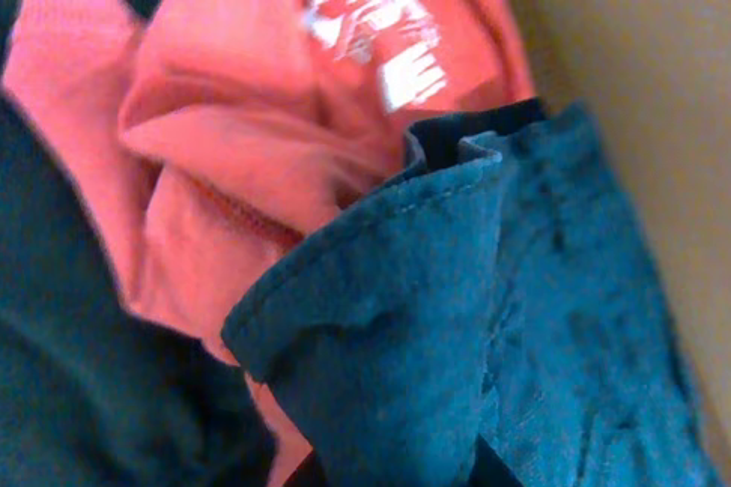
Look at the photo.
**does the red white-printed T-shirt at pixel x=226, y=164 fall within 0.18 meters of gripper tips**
Yes

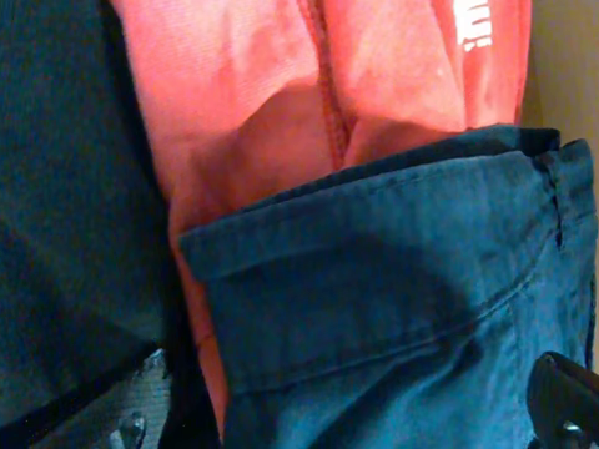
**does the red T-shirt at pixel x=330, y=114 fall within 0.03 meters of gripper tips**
No

